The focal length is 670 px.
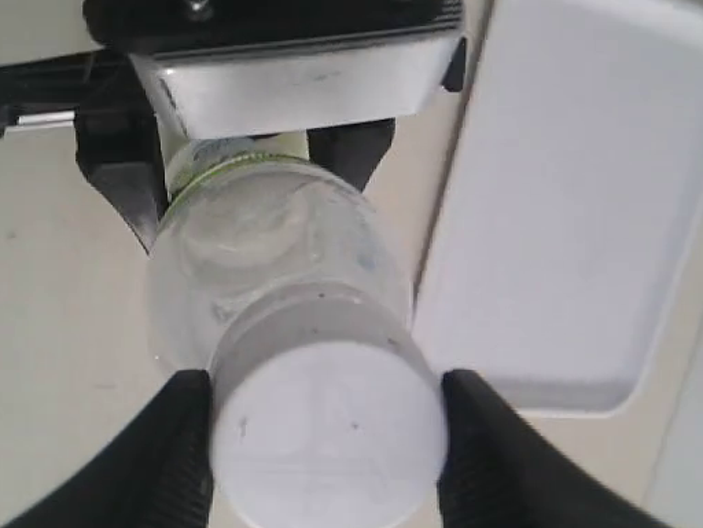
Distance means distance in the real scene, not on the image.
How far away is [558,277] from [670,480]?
20.5 cm

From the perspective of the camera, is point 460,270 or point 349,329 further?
point 460,270

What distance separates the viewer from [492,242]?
0.40 m

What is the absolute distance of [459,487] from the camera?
10.5 cm

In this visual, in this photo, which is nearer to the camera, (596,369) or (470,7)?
(470,7)

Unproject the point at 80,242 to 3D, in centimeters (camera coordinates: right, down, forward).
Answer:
(-12.5, -1.0, 30.7)

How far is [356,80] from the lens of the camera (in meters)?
0.16

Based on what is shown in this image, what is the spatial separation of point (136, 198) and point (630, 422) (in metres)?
0.41

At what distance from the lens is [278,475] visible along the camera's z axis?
3.29 inches

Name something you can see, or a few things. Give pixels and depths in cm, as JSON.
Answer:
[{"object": "bottle cap", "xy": [328, 450], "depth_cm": 10.0}]

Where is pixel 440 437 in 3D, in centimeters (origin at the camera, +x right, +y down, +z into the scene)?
(1.3, 2.6, 10.4)

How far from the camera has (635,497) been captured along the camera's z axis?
53.3cm

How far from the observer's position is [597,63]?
39.9cm

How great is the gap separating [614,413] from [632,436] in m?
0.05

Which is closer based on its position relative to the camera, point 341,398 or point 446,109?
point 341,398

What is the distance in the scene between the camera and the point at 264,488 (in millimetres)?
81

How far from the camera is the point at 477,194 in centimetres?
38.9

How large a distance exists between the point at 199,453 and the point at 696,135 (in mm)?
437
